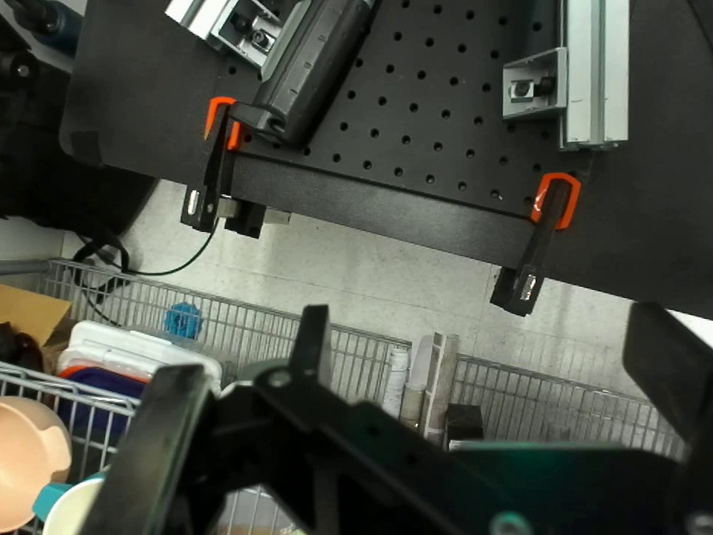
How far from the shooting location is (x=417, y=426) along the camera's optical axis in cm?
102.7

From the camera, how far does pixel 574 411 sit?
102.6 cm

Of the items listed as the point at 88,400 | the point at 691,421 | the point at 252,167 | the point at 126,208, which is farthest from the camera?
the point at 126,208

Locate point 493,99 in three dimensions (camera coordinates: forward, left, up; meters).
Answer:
(0.405, -0.103, 0.127)

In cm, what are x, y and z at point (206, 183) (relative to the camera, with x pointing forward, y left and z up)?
(43.1, 11.7, 6.5)

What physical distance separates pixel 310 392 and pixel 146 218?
4.218 feet

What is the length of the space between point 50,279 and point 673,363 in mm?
1362

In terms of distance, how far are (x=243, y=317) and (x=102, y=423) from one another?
2.163 feet

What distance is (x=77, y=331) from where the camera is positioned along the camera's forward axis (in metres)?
1.009

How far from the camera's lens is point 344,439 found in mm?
88

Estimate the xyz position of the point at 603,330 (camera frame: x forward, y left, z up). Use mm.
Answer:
(1125, -521, -132)

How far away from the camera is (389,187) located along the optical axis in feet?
1.421

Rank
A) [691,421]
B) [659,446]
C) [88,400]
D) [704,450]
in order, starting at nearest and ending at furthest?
[704,450], [691,421], [88,400], [659,446]

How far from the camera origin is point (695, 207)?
0.393m

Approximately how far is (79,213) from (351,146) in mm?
878

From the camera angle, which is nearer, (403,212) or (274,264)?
(403,212)

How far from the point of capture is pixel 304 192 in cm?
45.5

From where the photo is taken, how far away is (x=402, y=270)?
1197 mm

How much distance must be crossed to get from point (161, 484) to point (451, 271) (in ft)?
3.671

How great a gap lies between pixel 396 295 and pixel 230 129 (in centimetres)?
79.5

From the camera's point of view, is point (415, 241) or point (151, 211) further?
point (151, 211)

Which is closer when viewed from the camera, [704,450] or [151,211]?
[704,450]

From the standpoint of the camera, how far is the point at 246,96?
45.9cm
